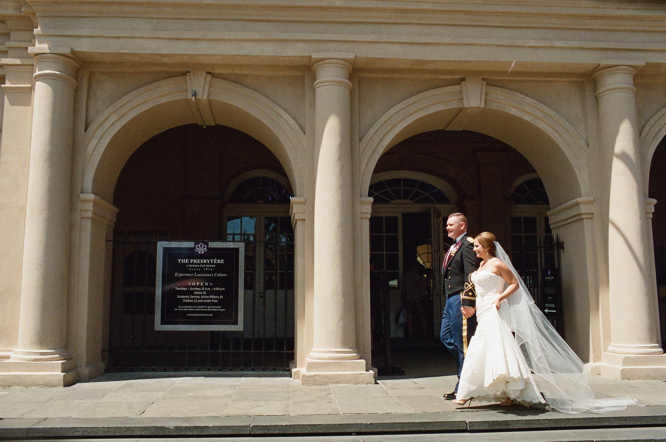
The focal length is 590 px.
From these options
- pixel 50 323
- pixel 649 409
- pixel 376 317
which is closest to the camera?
pixel 649 409

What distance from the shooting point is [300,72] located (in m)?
7.84

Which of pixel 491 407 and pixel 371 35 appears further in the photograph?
pixel 371 35

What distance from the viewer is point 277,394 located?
6266 millimetres

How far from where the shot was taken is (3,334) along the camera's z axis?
7.21 meters

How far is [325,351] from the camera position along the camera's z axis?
7.02m

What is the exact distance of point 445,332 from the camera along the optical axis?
6.03 meters

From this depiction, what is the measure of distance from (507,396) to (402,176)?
7.63 m

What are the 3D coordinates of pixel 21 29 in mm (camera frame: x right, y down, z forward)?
(-4095, -2516, 7703)

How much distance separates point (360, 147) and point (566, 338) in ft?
13.2

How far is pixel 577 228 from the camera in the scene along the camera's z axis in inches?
320

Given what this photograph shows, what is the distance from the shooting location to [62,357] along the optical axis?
7.03m

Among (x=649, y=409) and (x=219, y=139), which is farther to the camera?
(x=219, y=139)

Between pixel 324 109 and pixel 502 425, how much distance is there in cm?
428

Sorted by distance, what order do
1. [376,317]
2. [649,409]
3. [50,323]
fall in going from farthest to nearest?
[376,317]
[50,323]
[649,409]

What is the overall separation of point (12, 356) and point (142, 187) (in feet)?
17.6

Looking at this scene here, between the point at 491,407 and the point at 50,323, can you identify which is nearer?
the point at 491,407

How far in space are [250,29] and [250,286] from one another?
5.96 metres

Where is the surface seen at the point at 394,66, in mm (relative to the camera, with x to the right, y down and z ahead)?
(814, -2053, 7805)

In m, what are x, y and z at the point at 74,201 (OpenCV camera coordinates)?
(-3.30, -0.25, 7.48)

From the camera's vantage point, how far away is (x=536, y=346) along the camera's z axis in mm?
5453

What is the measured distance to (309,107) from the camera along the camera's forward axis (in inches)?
307

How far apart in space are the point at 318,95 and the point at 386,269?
5.58 metres
